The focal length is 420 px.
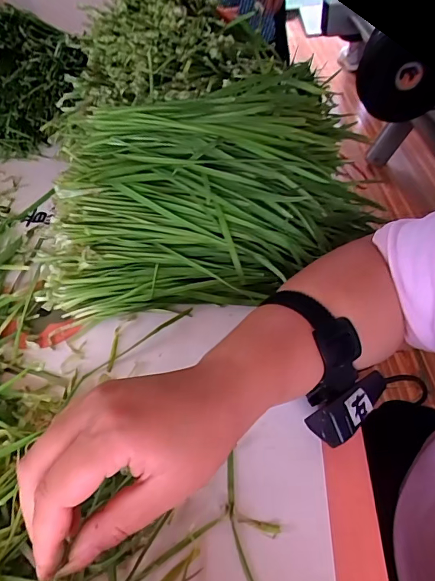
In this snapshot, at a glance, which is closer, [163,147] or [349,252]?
[349,252]

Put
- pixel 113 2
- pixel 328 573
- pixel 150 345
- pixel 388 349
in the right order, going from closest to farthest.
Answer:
pixel 328 573 < pixel 388 349 < pixel 150 345 < pixel 113 2

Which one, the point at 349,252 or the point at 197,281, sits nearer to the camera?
the point at 349,252

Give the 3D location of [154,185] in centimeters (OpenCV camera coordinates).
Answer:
(-6.5, -10.8, 43.5)

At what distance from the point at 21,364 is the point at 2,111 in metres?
0.451

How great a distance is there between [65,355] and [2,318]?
8.6 cm

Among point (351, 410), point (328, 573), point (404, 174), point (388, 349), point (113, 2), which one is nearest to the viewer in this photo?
point (328, 573)

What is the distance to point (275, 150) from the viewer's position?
0.440 meters

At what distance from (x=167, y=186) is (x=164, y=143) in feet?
0.144

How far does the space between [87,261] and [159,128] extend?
154mm

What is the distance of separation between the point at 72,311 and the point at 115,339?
5.3 centimetres

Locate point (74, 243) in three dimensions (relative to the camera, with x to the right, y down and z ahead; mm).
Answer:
(-139, -45, 410)

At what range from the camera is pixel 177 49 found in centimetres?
47.9

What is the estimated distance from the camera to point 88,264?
0.414 m

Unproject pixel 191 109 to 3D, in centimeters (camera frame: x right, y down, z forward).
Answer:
(-2.7, -18.8, 44.1)

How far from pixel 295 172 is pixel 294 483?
0.975 feet

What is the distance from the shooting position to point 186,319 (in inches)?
16.92

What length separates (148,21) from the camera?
478mm

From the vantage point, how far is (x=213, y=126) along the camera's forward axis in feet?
1.411

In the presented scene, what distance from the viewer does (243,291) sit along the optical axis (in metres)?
0.430

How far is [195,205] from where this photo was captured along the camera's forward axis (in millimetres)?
436

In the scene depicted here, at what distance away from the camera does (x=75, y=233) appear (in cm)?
41.2

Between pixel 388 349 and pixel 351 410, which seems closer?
pixel 351 410
